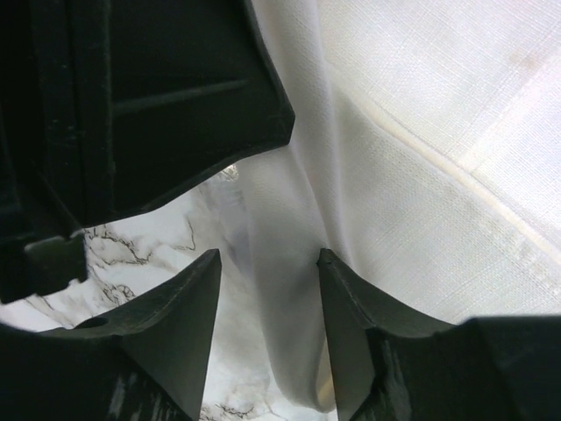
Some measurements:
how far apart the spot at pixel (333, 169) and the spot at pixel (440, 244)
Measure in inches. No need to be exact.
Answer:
2
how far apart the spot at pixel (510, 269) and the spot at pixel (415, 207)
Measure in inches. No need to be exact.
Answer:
2
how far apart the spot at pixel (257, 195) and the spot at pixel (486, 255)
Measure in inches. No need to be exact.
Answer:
4
